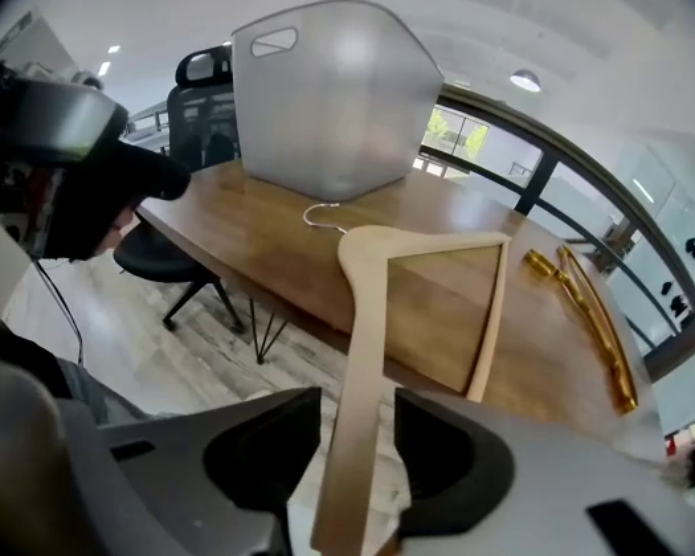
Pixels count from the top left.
Q1. Could you estimate how far the spot at column 268, row 229 is from the camera (m)?
A1. 0.201 m

Q2. Straight-line distance, the spot at column 277, row 170 to the spot at column 268, row 229 (m)?
A2. 0.126 m

Q3. In this image, is the spot at column 277, row 170 over 0.1 m away from the camera?
A3. yes

Q4. Give an estimate of the distance between the spot at column 362, row 246 and the spot at column 401, row 215. Report lengths in m.
A4. 0.143 m

Q5. Along the viewing direction, how far away is the spot at column 362, row 246 (m)?
A5. 0.160 m

Q6. Which would the camera see as farther away: the spot at column 191, row 388 or the spot at column 401, row 215?
A6. the spot at column 191, row 388

